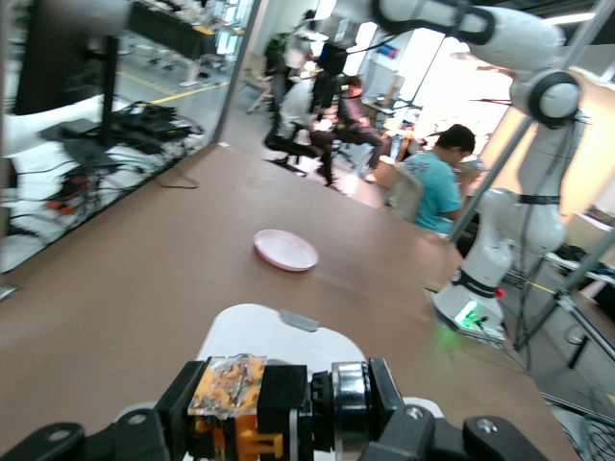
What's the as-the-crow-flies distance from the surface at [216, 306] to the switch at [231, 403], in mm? 660 millimetres
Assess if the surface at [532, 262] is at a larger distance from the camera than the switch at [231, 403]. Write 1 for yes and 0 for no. 1
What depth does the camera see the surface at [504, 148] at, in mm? 1523 millimetres
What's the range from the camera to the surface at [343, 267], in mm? 1121 millimetres
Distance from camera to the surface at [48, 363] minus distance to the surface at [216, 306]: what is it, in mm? -233 millimetres
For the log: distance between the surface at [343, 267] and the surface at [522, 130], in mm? 966 millimetres
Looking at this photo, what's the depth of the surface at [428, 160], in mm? 2104 millimetres
